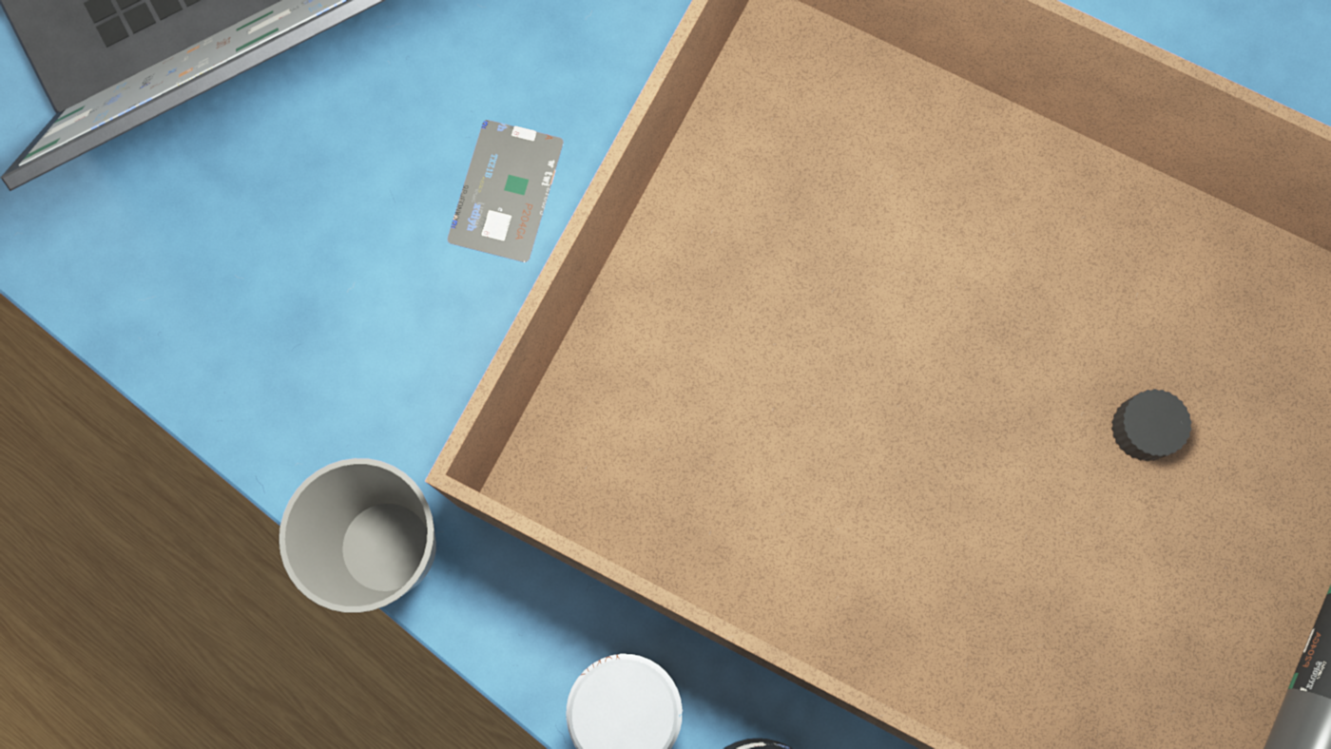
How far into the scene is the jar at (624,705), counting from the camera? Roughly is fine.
0.69 m.
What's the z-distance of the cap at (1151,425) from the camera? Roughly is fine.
0.81 m.
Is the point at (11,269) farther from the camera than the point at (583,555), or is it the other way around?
The point at (11,269).
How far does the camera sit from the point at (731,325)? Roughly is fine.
0.85 m.
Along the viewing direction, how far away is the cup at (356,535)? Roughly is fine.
0.82 m.
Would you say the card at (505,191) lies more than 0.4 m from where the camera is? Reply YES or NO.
YES.
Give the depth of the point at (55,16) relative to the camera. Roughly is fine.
0.88 m.
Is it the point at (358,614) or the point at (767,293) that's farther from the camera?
The point at (358,614).
